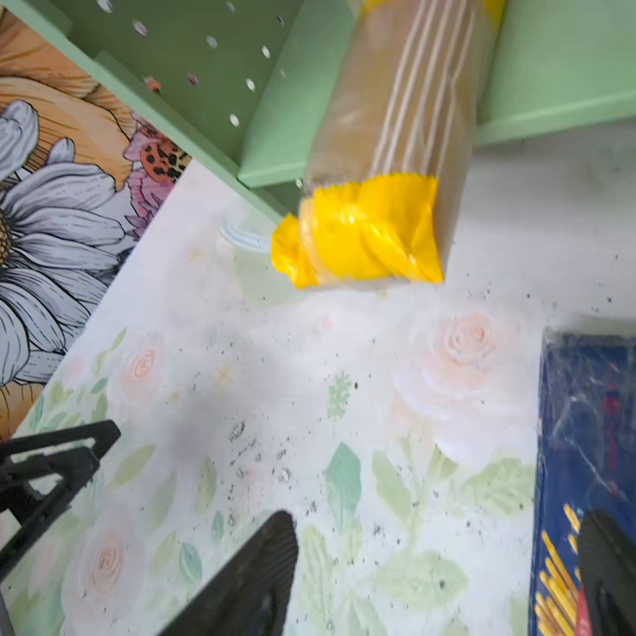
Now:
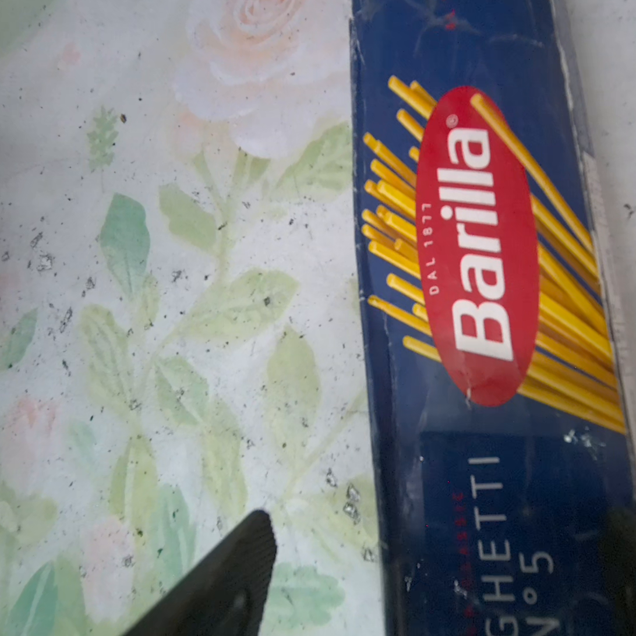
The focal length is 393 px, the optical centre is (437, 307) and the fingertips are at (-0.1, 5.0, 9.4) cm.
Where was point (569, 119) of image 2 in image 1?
out of view
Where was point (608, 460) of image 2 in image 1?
out of view
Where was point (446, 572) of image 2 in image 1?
out of view
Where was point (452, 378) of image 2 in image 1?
out of view
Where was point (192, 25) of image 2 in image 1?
[413, 334]
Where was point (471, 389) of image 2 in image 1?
out of view
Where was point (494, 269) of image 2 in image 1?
out of view
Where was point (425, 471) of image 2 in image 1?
out of view
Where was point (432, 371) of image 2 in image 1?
out of view
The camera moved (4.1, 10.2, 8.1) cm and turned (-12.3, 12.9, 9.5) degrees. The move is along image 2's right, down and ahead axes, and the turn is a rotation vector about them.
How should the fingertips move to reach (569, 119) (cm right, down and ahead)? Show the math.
Match in image 1: out of view, so can't triangulate
Depth ≈ 11.1 cm
Right of the camera ≈ 3.7 cm
Down from the camera ≈ -5.0 cm
From the fingertips = (right, down, depth) - fingertips = (3.7, -5.0, 11.1) - (-0.1, 5.0, 9.4) = (3.8, -10.0, 1.7) cm
Is that point where the fingertips would close? no
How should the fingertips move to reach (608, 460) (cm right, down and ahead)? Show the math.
Match in image 1: out of view, so can't triangulate
Depth ≈ 9.3 cm
Right of the camera ≈ 4.1 cm
Down from the camera ≈ 3.4 cm
From the fingertips = (right, down, depth) - fingertips = (4.1, 3.4, 9.3) - (-0.1, 5.0, 9.4) = (4.2, -1.6, -0.1) cm
Is that point where the fingertips would close? maybe
